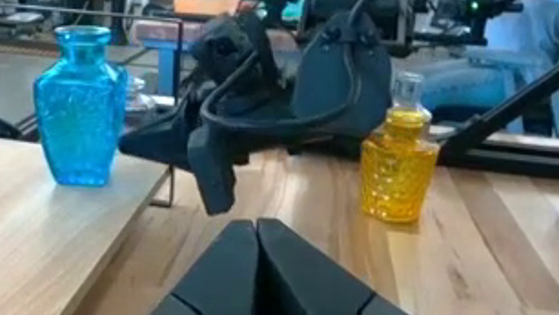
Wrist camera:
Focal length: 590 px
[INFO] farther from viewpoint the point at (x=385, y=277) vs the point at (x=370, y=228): The point at (x=370, y=228).
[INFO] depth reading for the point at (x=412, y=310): 451 millimetres.
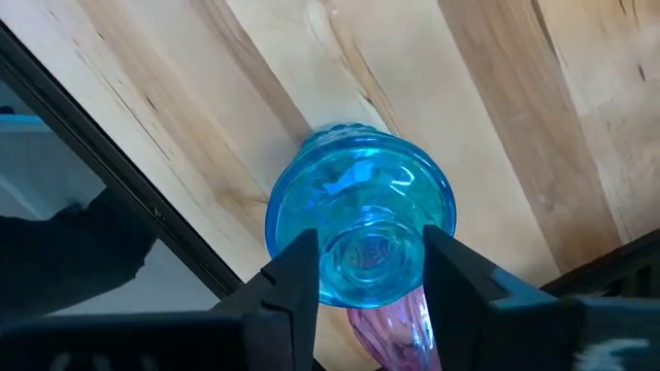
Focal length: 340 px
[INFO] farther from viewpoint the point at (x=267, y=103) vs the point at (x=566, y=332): The point at (x=267, y=103).
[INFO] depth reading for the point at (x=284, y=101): 181 millimetres.
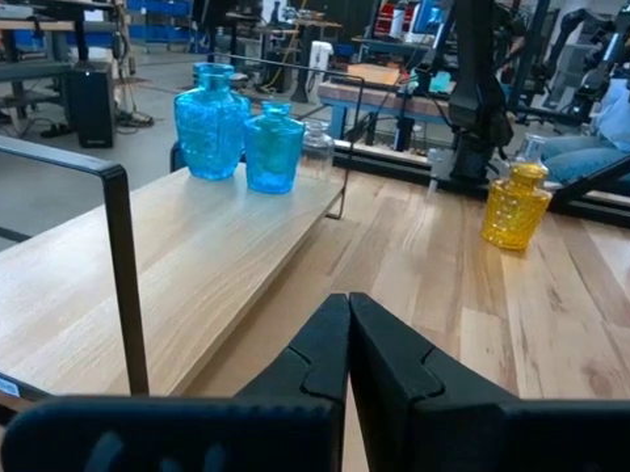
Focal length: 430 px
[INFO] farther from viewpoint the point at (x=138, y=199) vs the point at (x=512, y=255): The point at (x=512, y=255).
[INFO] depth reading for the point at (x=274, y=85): 5700 millimetres.
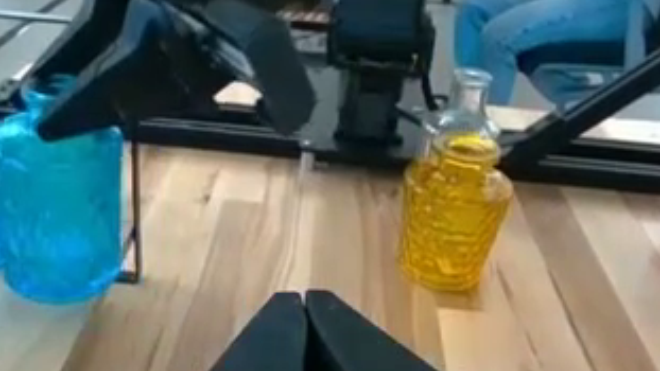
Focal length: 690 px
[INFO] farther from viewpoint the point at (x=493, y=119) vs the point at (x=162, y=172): The point at (x=493, y=119).
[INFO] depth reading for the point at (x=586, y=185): 667 millimetres.
